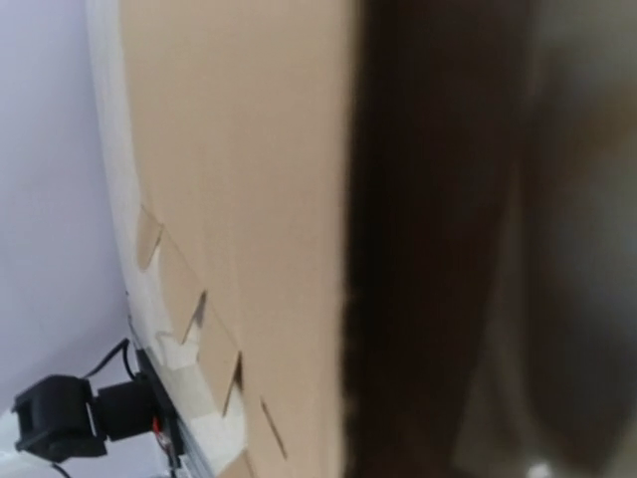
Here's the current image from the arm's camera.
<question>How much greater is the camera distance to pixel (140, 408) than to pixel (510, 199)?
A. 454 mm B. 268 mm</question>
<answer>A. 454 mm</answer>
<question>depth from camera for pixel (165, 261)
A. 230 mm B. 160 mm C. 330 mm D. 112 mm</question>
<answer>C. 330 mm</answer>
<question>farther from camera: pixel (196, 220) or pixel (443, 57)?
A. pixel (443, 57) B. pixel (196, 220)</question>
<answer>B. pixel (196, 220)</answer>
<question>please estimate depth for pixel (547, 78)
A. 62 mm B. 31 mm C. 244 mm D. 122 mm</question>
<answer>A. 62 mm</answer>
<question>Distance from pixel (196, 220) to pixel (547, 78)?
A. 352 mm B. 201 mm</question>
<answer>B. 201 mm</answer>
